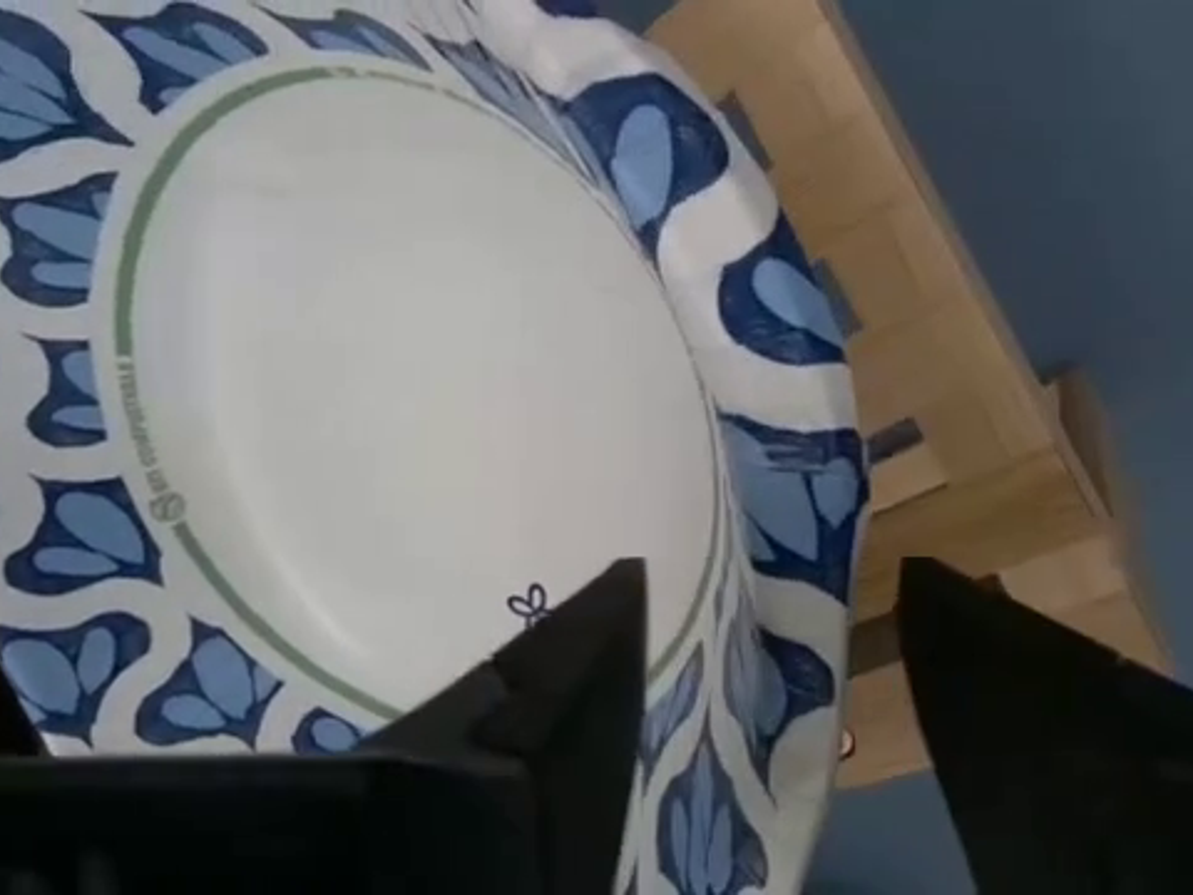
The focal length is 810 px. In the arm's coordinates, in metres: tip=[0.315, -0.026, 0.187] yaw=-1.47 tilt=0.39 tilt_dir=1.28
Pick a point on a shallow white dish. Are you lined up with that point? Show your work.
Shallow white dish: pixel (371, 344)
Going straight down, the gripper lands at: (774, 594)
Offset right in the image ≈ -0.094 m
Offset up in the image ≈ 0.030 m
Image right, in the arm's axes = (cos(yaw), sin(yaw)) = (cos(-1.47), sin(-1.47)) = (0.101, -0.995)
Image up, in the arm's axes = (-sin(yaw), cos(yaw)) = (0.995, 0.101)
Move = offset right × image right + offset up × image up = -0.094 × (0.101, -0.995) + 0.030 × (0.995, 0.101) = (0.020, 0.097) m
Target = tip + move = (0.315, -0.026) + (0.020, 0.097) = (0.335, 0.071) m
Distance to move = √(0.020² + 0.097²) = 0.099 m
Lined up (within 0.02 m)? 0.099 ≥ 0.02, so no
